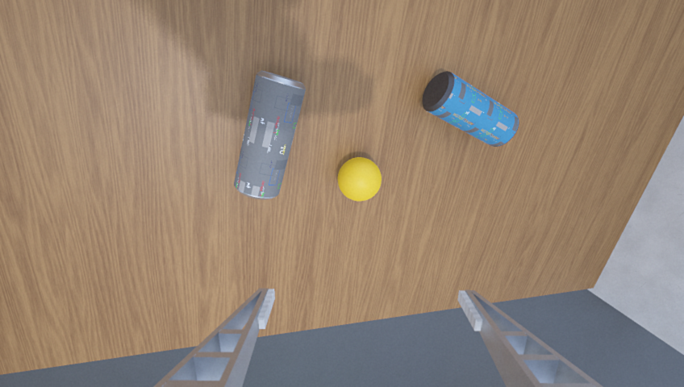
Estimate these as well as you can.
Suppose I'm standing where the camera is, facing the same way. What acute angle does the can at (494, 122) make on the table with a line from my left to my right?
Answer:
about 26 deg
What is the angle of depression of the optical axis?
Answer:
about 60 deg
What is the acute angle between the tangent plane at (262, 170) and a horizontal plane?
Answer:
about 6 deg
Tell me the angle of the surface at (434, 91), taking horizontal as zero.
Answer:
about 90 deg
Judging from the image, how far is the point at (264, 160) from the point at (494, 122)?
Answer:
about 297 mm
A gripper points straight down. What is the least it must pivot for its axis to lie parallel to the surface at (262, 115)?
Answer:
about 56 deg
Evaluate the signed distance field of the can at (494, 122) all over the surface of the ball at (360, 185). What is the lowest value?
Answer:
about 94 mm
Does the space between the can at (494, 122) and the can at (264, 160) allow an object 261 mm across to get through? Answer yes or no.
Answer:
no
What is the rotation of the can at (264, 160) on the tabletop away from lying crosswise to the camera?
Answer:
about 72 deg
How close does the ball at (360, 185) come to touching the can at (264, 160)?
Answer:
about 70 mm
